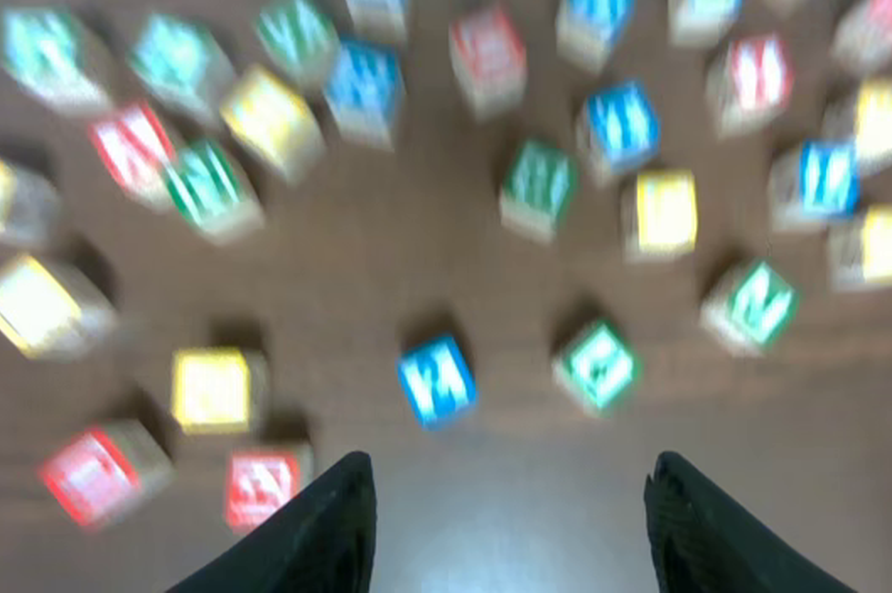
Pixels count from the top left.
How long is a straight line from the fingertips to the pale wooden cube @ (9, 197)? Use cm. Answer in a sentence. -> The pale wooden cube @ (9, 197) sits 28.2 centimetres from the gripper's fingertips.
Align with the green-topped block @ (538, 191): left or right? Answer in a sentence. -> The green-topped block @ (538, 191) is positioned to the gripper's right.
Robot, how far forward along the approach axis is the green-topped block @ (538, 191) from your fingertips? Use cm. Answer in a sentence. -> The green-topped block @ (538, 191) lies ahead of the gripper tips, along the gripper axis, by 18.7 centimetres.
